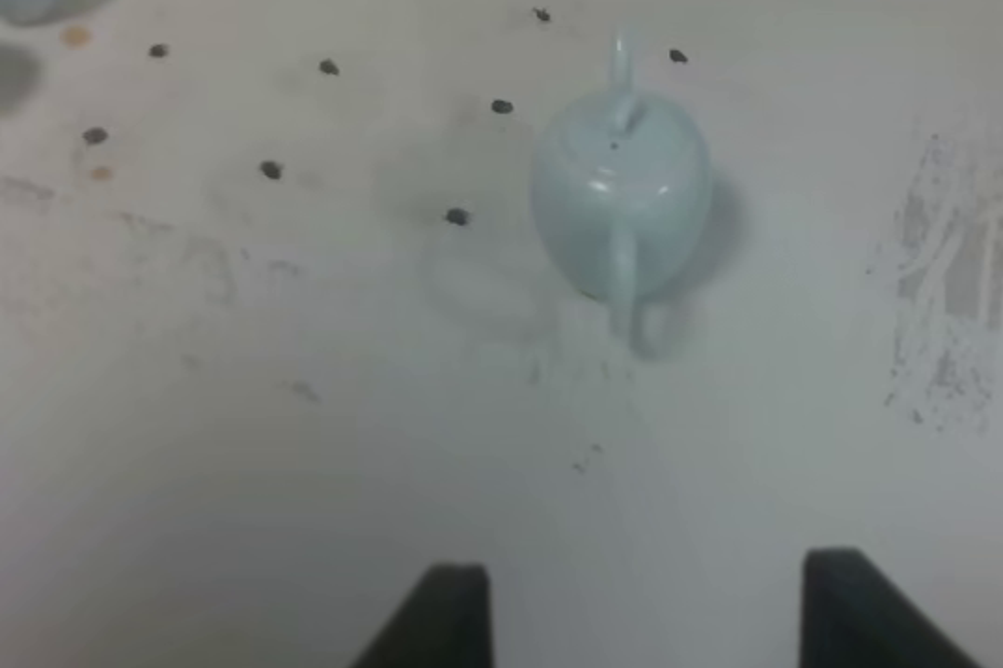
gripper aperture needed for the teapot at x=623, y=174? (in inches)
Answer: Around 2.8 inches, I'd say.
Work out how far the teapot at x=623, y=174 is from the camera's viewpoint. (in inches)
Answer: 15.8 inches from the camera.
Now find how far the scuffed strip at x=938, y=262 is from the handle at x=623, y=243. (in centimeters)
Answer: Straight line: 15.5 centimeters.
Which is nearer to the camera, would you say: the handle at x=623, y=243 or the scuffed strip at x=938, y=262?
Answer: Going with the handle.
